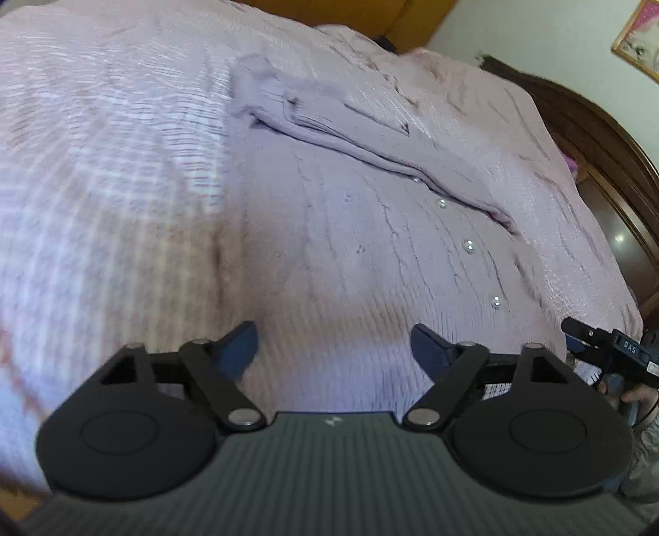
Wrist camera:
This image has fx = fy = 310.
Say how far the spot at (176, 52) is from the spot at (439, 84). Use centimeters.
133.8 centimeters.

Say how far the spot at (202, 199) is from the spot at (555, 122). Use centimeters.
185.5 centimeters.

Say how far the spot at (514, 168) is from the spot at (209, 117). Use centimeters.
83.3 centimeters.

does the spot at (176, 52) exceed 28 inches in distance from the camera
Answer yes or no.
No.

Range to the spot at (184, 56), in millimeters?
302 millimeters.

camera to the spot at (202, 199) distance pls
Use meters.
0.177 meters.

